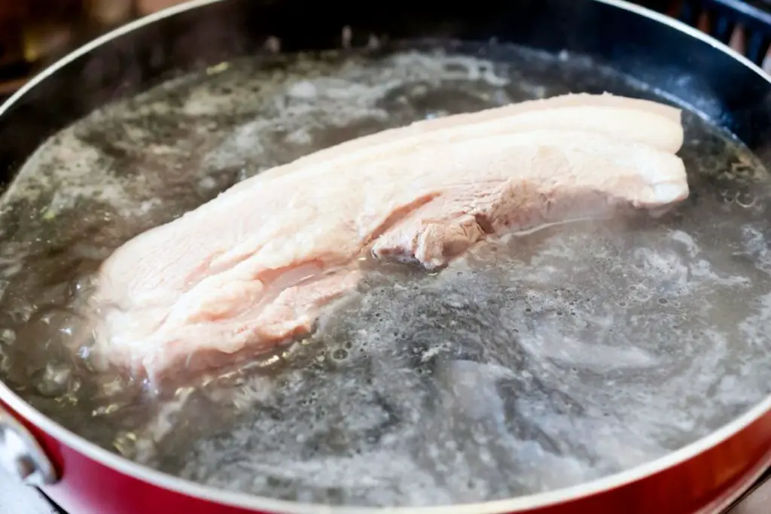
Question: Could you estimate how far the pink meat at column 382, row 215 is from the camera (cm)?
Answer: 37.6 cm.

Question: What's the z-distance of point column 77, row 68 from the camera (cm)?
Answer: 42.8 cm.

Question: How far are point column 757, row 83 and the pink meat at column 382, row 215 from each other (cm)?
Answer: 15.0 cm.

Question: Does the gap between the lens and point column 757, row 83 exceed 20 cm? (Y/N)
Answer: Y.

